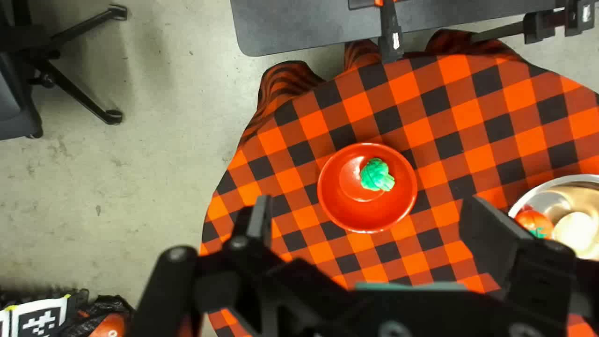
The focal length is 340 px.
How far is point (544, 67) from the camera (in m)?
1.27
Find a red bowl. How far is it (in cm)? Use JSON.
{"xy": [361, 217], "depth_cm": 63.6}
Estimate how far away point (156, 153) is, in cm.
164.4
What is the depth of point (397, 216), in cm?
60.9
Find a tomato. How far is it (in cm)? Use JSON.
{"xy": [532, 221], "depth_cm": 57.4}
